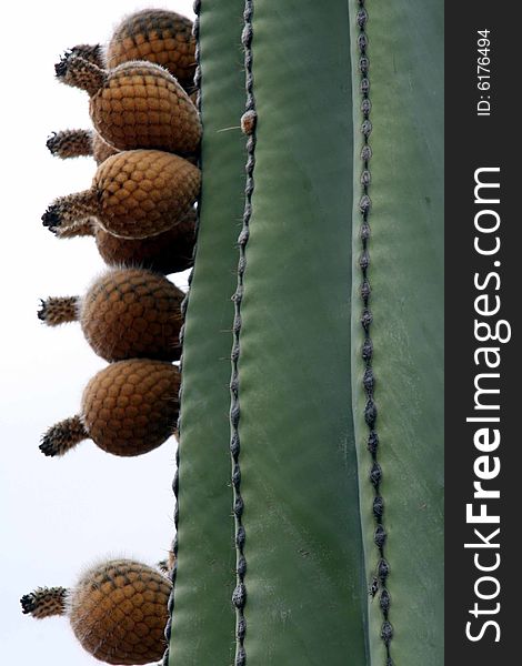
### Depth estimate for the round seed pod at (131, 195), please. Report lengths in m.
About 1.126 m from the camera.

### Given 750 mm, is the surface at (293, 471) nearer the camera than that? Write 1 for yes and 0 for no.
0

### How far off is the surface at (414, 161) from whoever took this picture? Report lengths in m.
1.017 m.

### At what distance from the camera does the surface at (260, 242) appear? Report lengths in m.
About 1.067 m.

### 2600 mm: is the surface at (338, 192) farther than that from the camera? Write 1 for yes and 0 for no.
0

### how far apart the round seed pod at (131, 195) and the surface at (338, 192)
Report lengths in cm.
I get 11.1 cm.

